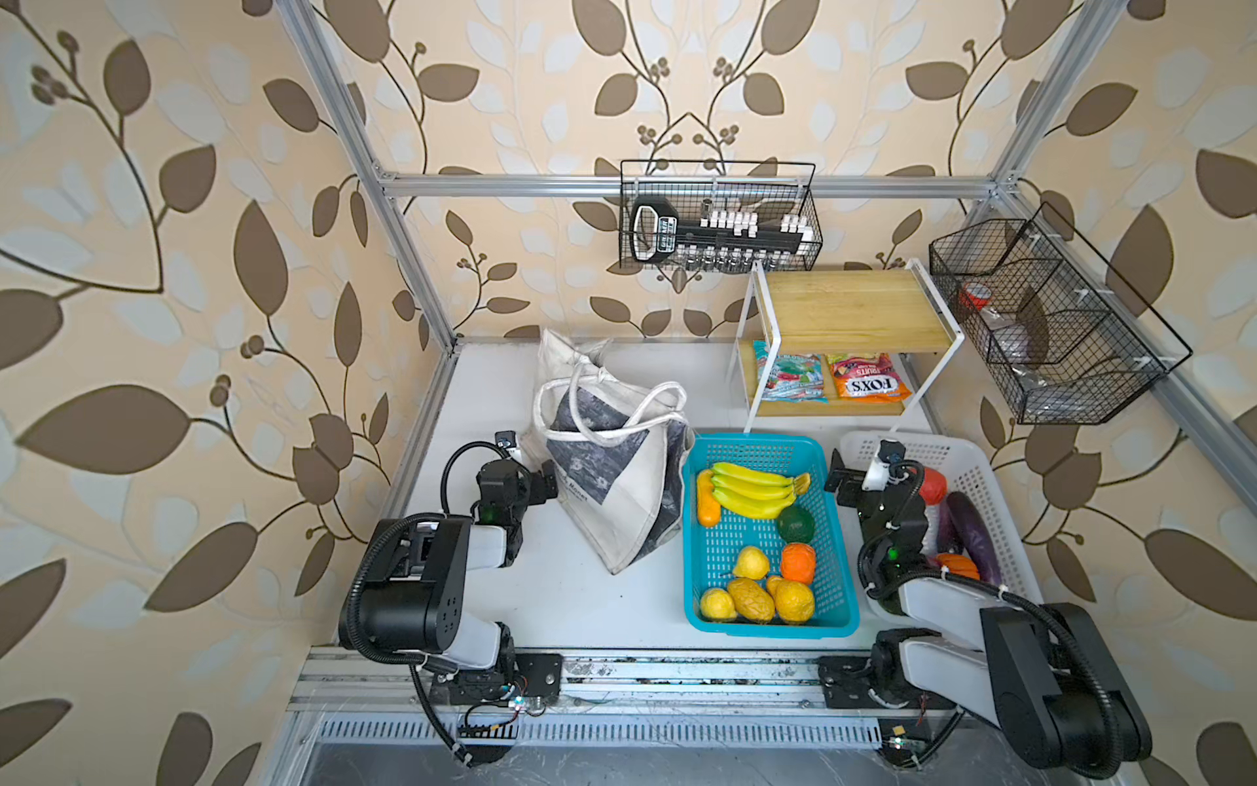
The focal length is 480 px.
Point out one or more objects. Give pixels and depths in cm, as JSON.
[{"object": "orange tangerine", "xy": [799, 561], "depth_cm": 81.8}, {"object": "green avocado", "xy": [795, 524], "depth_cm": 85.6}, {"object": "white wooden shelf rack", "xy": [806, 310], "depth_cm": 81.8}, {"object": "plastic bottle red cap", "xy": [1007, 338], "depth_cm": 72.6}, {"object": "red green candy bag", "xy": [795, 378], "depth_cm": 90.4}, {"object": "orange Fox's candy bag", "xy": [860, 378], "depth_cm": 90.8}]
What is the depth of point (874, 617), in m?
0.725
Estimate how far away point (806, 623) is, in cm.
78.2
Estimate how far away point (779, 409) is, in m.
0.889
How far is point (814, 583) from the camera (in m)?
0.834
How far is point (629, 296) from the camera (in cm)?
116.5
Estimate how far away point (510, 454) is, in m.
0.830
